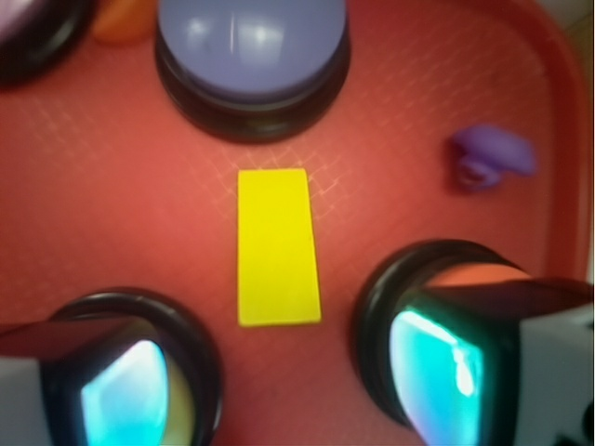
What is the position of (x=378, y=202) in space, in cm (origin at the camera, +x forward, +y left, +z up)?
(14.2, -4.5, 1.2)

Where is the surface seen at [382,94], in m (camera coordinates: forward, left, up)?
(0.145, -0.048, 0.064)

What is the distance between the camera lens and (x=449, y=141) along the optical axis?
146 mm

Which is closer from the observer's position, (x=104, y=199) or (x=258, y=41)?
(x=258, y=41)

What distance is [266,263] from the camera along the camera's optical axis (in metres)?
0.117

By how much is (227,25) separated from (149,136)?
0.193ft

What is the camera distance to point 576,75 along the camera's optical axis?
0.468 ft

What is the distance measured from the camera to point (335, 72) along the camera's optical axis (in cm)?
12.4

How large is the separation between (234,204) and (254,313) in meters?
0.051

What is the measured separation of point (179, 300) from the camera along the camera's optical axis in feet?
0.439

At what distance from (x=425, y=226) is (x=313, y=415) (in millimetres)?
102

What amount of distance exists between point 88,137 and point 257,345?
121mm

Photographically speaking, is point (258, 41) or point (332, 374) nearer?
point (258, 41)

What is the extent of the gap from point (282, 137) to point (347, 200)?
41 millimetres

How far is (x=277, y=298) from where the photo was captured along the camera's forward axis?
11.2 centimetres

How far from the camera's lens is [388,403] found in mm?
126

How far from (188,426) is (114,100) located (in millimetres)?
139

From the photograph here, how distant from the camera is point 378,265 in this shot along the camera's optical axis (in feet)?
0.460

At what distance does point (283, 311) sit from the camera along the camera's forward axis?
4.34 inches

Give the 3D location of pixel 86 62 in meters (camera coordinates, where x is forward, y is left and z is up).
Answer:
(0.136, 0.092, 0.078)
